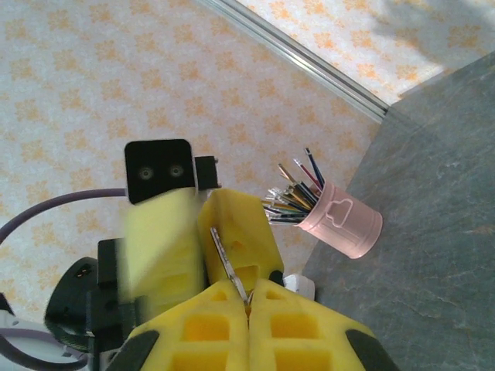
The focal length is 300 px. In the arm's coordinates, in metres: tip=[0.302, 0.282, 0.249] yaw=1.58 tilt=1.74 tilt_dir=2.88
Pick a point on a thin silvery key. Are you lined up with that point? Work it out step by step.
Thin silvery key: at (222, 254)
Going straight down, the gripper lands at: (251, 296)
Offset right in the picture ≈ 0.004 m
Offset up in the picture ≈ 0.006 m
Picture right, in the arm's axes = (cos(yaw), sin(yaw)) = (cos(1.58), sin(1.58)) = (-0.009, 1.000)
Picture up, in the arm's axes = (-sin(yaw), cos(yaw)) = (-1.000, -0.009)
Move = offset right × picture right + offset up × picture up = 0.004 × (-0.009, 1.000) + 0.006 × (-1.000, -0.009) = (-0.006, 0.004) m
Goal = tip + move = (0.302, 0.282) + (-0.006, 0.004) = (0.296, 0.286) m
Length of the move = √((-0.006)² + 0.004²) = 0.007 m
Lined up (within 0.02 m)? 0.007 < 0.02, so yes
